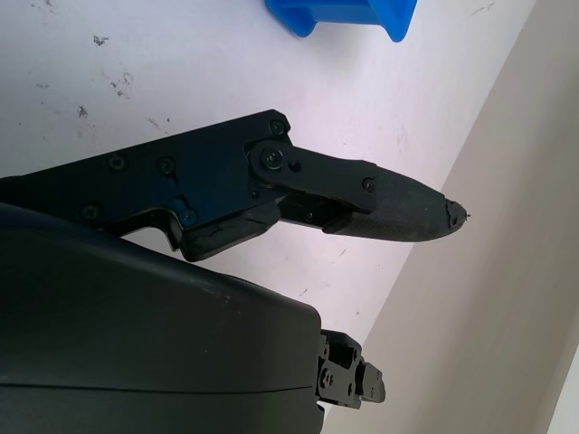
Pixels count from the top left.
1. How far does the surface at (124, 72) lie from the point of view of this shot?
0.152 m.
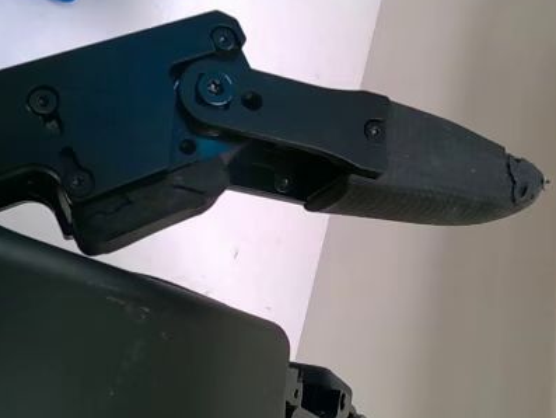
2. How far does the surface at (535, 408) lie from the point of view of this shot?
0.548 m.
